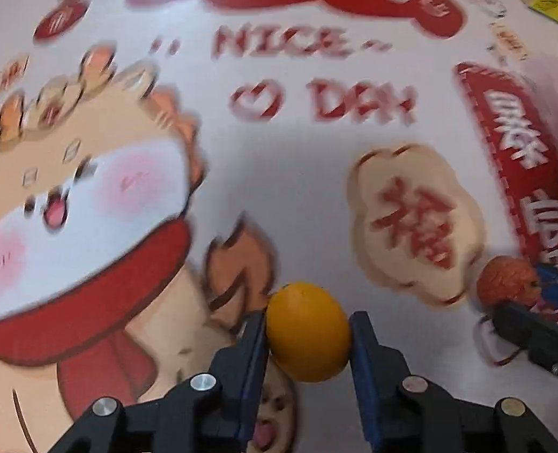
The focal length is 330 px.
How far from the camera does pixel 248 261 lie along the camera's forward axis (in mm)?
150

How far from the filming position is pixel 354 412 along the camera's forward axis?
0.430 feet

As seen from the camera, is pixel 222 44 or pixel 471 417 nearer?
pixel 471 417

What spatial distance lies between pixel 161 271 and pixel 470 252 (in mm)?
162

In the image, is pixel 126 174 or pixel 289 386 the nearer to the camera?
pixel 289 386

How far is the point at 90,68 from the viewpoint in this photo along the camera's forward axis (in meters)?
0.182

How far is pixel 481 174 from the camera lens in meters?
0.179

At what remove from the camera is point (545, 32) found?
0.902ft

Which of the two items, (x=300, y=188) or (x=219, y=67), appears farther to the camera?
(x=219, y=67)

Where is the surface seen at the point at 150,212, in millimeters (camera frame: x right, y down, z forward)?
(-63, -7, 154)

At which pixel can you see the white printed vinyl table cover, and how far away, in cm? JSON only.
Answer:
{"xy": [284, 208], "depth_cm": 16.0}

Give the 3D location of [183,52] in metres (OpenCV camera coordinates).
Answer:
(-0.065, -0.115, 0.190)

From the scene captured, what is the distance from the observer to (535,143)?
196 millimetres

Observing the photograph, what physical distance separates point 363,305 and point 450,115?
0.142m

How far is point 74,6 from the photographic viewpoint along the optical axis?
209 mm

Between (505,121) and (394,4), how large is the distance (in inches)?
5.58

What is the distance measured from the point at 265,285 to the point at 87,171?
116 mm

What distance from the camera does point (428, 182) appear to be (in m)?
0.172
